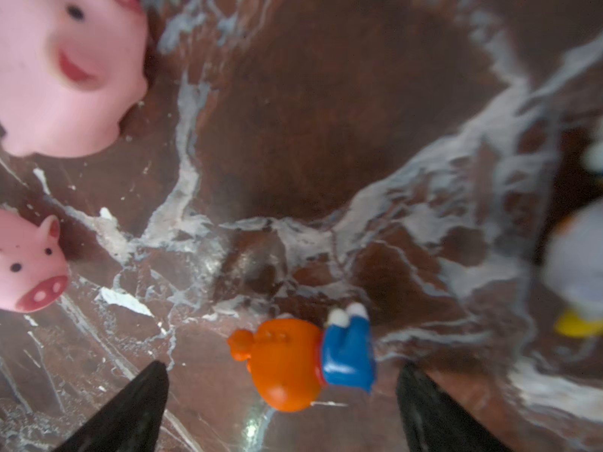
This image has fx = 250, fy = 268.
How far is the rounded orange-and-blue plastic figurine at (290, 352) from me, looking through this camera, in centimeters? Close to 8.1 cm.
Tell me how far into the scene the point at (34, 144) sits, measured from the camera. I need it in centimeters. I'd estimate 6.3 cm.
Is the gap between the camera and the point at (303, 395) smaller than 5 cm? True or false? False.
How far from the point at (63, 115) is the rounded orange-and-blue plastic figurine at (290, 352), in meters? I get 0.089 m.
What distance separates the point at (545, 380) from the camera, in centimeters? 9.7 cm or so.
